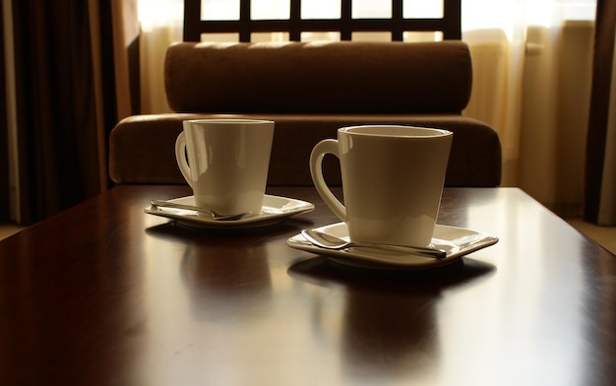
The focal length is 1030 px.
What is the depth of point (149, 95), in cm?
261.0
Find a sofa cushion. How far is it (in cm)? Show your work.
Position in the image: (295, 146)
Endpoints: (109, 152), (499, 146)
Span in the image = √((499 - 109)² + (152 - 146)²) = 390 px
Real span ≈ 66.3 cm
Depth = focal length × real span / span in the image = 1030 × 66.3 / 390 = 175.1 cm
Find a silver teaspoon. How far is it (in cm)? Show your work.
Position in the image: (346, 244)
Endpoints: (301, 233), (446, 254)
Span in the image = √((446 - 301)² + (254 - 233)²) = 147 px
Real span ≈ 10.8 cm
Depth = focal length × real span / span in the image = 1030 × 10.8 / 147 = 75.7 cm
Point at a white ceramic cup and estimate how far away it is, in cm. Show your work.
Position in the image: (387, 181)
Endpoints: (310, 155), (440, 200)
Span in the image = √((440 - 310)² + (200 - 155)²) = 138 px
Real span ≈ 9.9 cm
Depth = focal length × real span / span in the image = 1030 × 9.9 / 138 = 73.9 cm
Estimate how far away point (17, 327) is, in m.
0.610
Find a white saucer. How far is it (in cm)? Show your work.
Position in the image: (399, 260)
Endpoints: (290, 246), (497, 240)
Span in the image = √((497 - 290)² + (246 - 240)²) = 207 px
Real span ≈ 14.9 cm
Depth = focal length × real span / span in the image = 1030 × 14.9 / 207 = 74.1 cm
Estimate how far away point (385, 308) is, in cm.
64.6
